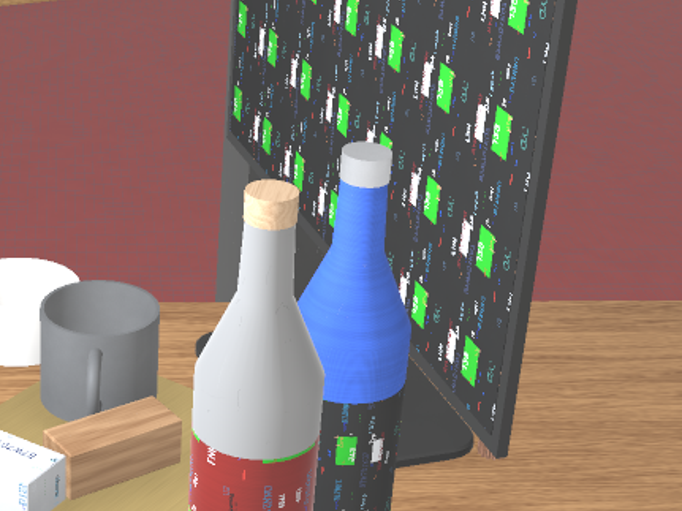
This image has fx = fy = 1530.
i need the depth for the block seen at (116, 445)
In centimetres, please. Maybe 107.5 cm.
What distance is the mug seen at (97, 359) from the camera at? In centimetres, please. Around 111.3 cm.
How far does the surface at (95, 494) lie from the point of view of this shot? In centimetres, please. Around 108.0 cm.
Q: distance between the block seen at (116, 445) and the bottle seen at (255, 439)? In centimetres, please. ~24.2 cm
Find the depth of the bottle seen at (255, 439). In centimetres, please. 86.2 cm.
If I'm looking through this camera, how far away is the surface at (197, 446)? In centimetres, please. It's 88.8 cm away.
